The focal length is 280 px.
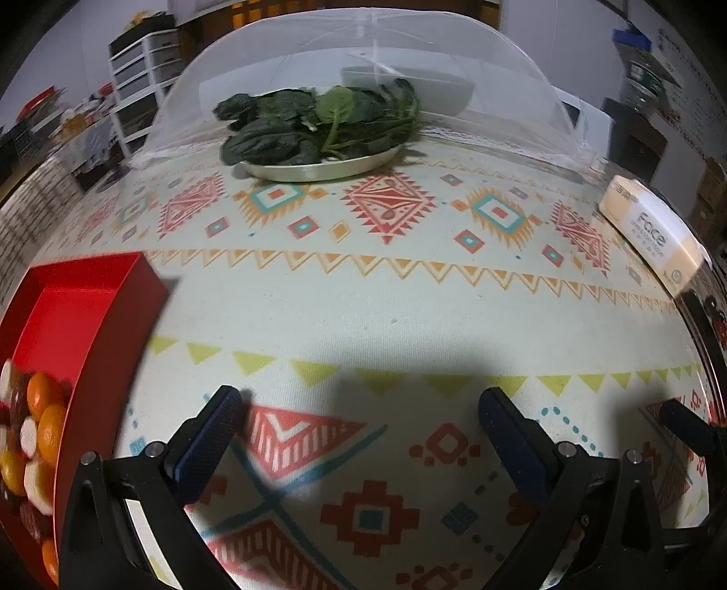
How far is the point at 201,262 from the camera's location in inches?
6.50

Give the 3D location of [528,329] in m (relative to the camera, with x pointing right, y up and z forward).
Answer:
(0.093, -0.012, 0.135)

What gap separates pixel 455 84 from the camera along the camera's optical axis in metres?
0.241

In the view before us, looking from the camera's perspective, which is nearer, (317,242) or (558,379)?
(558,379)

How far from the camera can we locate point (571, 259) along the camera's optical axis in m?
0.171

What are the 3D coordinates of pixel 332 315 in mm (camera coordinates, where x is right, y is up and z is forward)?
(-14, -4, 141)

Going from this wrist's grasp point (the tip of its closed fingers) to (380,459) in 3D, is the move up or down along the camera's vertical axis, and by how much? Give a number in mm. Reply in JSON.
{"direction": "down", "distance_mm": 26}

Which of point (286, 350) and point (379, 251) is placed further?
point (379, 251)

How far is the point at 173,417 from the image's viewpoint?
0.343 feet

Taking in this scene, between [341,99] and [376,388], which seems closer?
[376,388]

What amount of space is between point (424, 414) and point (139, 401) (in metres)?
0.145

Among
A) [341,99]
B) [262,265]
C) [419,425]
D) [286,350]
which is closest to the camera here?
[419,425]

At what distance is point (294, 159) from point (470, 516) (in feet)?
0.847

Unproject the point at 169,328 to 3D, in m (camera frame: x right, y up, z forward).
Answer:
(-0.111, -0.012, 0.134)

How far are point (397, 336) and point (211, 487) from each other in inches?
4.42

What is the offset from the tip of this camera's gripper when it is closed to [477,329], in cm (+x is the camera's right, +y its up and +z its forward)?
(6.0, 2.4, 0.5)

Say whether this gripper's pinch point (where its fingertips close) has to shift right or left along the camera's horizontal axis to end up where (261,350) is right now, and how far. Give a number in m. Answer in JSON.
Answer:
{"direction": "left", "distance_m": 0.048}

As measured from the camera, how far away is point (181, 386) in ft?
0.375

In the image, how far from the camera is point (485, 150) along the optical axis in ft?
0.915

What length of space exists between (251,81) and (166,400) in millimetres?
446

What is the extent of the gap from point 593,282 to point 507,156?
206mm

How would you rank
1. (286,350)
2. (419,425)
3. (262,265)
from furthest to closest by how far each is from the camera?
(262,265) → (286,350) → (419,425)

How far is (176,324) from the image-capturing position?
0.445 feet

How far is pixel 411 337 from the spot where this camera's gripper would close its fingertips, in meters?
0.032

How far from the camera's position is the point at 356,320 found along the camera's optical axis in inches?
5.48

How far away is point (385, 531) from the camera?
0.082 m

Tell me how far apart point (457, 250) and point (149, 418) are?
0.204m
